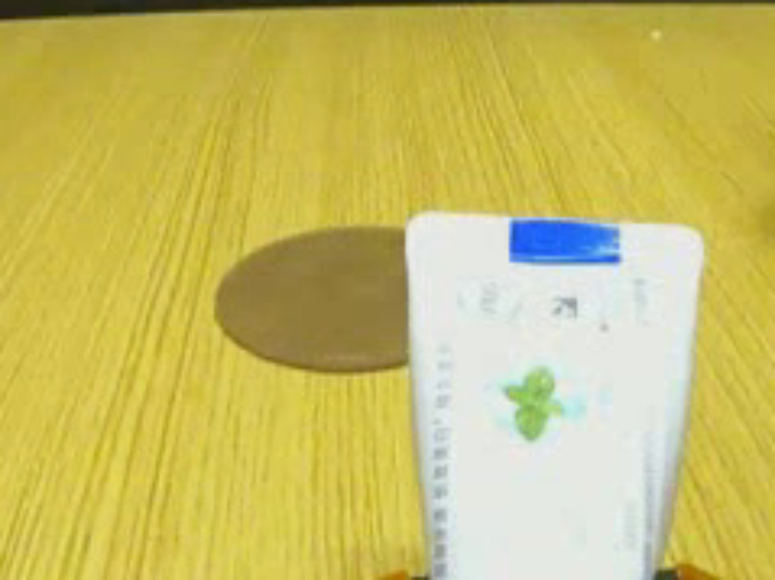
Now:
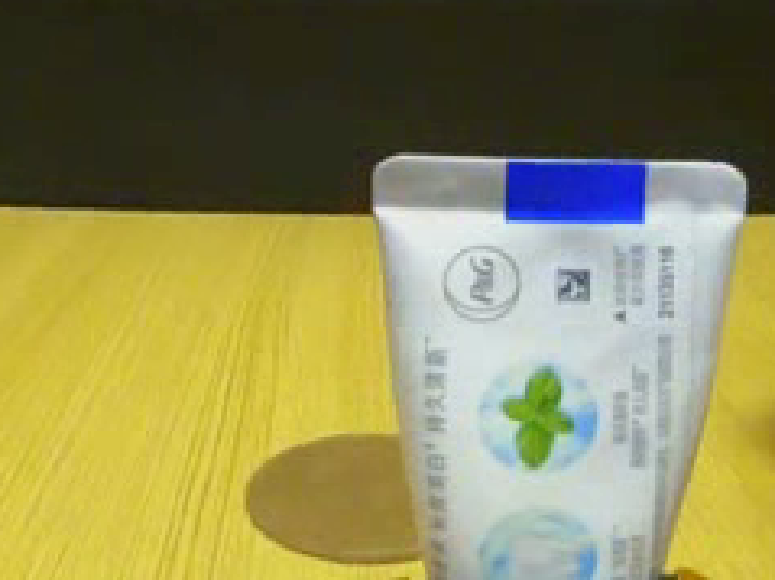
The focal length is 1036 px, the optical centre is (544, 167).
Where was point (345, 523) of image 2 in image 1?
[321, 326]
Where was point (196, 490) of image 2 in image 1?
[161, 301]
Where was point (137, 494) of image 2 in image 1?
[98, 307]
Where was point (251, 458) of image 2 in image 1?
[222, 261]
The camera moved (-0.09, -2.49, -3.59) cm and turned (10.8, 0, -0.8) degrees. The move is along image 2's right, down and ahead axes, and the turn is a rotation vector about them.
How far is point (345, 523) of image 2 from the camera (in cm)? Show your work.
Same point in image 1: (321, 326)
Lens distortion: too large to triangulate
Depth by eye ≈ 32.9 cm
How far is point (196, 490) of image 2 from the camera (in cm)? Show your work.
Same point in image 1: (161, 301)
Lens distortion: too large to triangulate
Depth by eye ≈ 34.0 cm
